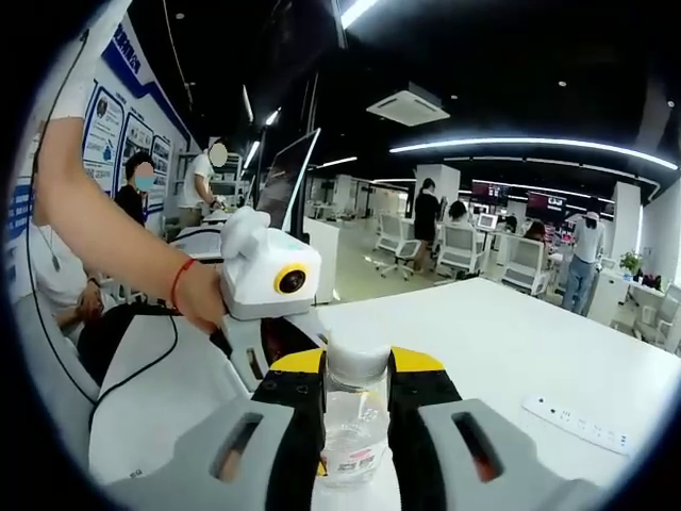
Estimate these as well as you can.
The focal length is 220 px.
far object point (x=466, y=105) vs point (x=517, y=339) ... point (x=466, y=105)
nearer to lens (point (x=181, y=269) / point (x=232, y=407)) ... point (x=232, y=407)
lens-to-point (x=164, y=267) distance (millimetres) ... 171
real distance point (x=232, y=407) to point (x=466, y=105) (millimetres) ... 3806
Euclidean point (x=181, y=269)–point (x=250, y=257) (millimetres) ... 118
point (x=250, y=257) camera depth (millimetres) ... 139
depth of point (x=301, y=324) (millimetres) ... 184
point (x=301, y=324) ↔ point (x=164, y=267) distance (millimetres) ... 159
